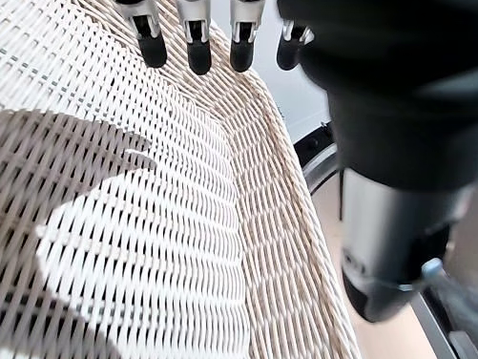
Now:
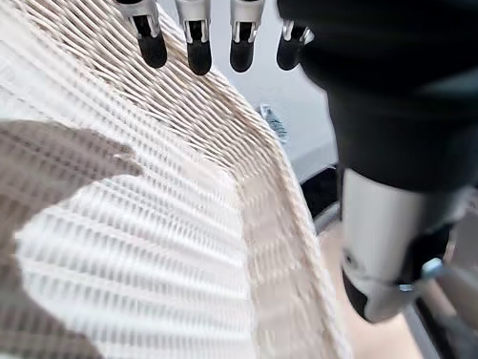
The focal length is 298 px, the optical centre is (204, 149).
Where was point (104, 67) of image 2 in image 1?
[90, 6]
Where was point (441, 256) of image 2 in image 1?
on the gripper
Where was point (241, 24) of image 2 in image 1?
on the gripper
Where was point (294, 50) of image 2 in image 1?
on the gripper
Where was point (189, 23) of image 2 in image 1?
on the gripper
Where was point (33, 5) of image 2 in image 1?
out of view
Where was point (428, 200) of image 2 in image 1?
on the gripper
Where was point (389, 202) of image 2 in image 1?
on the gripper
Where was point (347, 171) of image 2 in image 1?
on the gripper
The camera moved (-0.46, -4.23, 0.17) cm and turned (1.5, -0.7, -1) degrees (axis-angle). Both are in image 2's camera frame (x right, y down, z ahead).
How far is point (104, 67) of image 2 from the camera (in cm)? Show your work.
Match in image 1: (90, 6)
Lens distortion: small
Without the rotation = (90, 6) rotated by (-1.5, 0.7, 1) degrees = (98, 14)
Disparity in y = 14 - 67 = -53 px
Pixels from centre = 14 - 149 = -135 px
Depth = (focal length × move down - pixels from centre × move ahead) / disparity = (298 × (-4.23) - (-135) × 0.17) / (-53) = (-1260.54 - (-22.95)) / (-53) = -1237.59 / (-53) = 23.4 cm
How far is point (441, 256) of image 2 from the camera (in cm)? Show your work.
Match in image 1: it moves with the camera, so can't triangulate
Depth ≈ 6.9 cm
